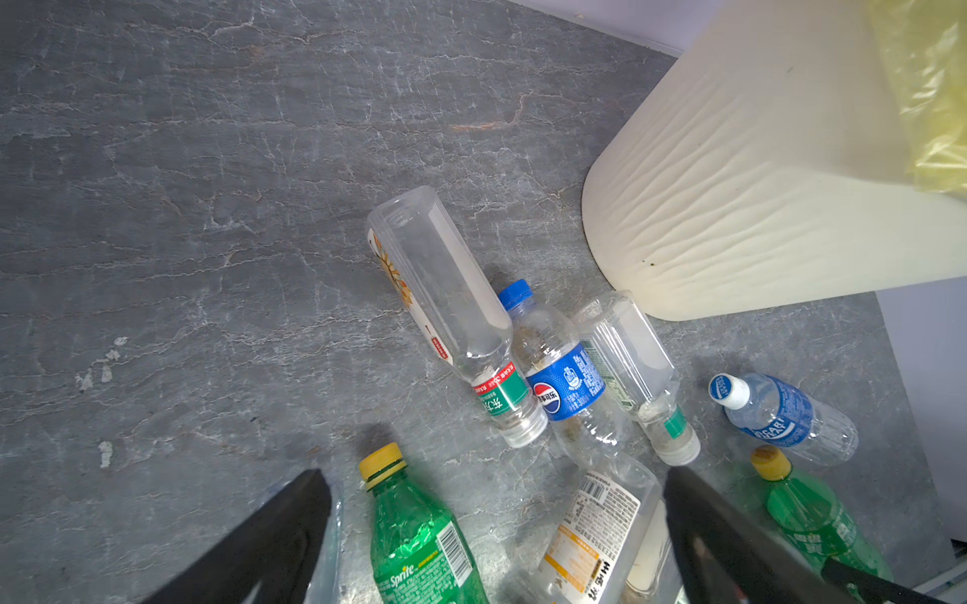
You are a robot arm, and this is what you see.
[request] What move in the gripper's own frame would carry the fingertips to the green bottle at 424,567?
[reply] 0.039 m left / 0.149 m down / 0.058 m forward.
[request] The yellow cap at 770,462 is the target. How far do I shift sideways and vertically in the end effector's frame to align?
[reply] 0.291 m right / 0.210 m down.
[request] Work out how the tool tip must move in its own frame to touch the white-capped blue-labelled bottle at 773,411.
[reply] 0.286 m right / 0.159 m down / 0.190 m forward.
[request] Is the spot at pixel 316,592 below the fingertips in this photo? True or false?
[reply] True.
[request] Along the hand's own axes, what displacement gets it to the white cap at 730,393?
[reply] 0.248 m right / 0.149 m down / 0.204 m forward.
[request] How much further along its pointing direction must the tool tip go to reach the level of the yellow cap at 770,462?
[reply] Approximately 0.176 m.
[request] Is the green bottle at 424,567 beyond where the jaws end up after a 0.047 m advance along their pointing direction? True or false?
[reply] true
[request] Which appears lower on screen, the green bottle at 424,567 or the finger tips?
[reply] The green bottle at 424,567.
